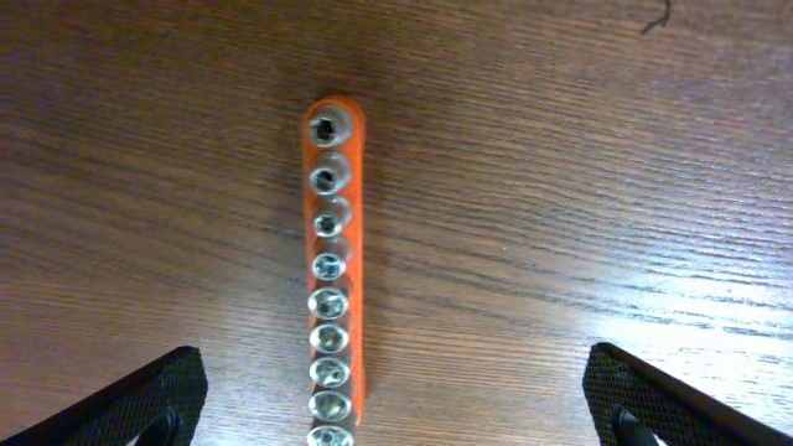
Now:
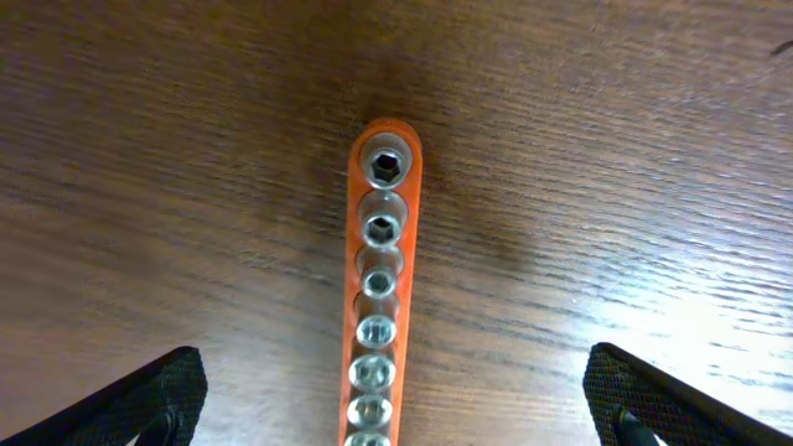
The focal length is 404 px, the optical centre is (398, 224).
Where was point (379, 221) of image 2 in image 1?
[326, 175]
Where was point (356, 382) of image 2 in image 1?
[315, 311]
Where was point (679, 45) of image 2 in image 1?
[565, 27]
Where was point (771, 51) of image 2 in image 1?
[640, 30]
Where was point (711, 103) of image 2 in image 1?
[599, 74]
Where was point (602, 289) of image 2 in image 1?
[528, 238]
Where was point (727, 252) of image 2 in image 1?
[631, 202]
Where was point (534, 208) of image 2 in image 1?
[462, 168]
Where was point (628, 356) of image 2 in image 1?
on the gripper
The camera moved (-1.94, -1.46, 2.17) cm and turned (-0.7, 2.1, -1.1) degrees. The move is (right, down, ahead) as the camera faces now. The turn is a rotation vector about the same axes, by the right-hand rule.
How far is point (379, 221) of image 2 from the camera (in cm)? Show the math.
Match in image 1: (326, 175)
Lens distortion: small
Without the rotation = (326, 175) rotated by (0.7, -2.1, 1.1) degrees = (312, 168)
Parallax in x = 312 - 379 = -67 px
Pixels from centre = 312 - 398 = -86 px
Depth = (focal length * move right - pixels from centre * move ahead) / parallax = (404 * (-1.94) - (-86) * 2.17) / (-67) = (-783.76 - (-186.62)) / (-67) = -597.14 / (-67) = 8.9 cm
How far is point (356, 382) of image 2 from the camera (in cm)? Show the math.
Match in image 1: (315, 311)
Lens distortion: small
Without the rotation = (315, 311) rotated by (0.7, -2.1, 1.1) degrees = (298, 305)
Parallax in y = 305 - 382 = -77 px
Pixels from centre = 305 - 224 = 81 px
Depth = (focal length * move down - pixels from centre * move ahead) / parallax = (404 * (-1.46) - 81 * 2.17) / (-77) = (-589.84 - 175.77) / (-77) = -765.61 / (-77) = 9.9 cm
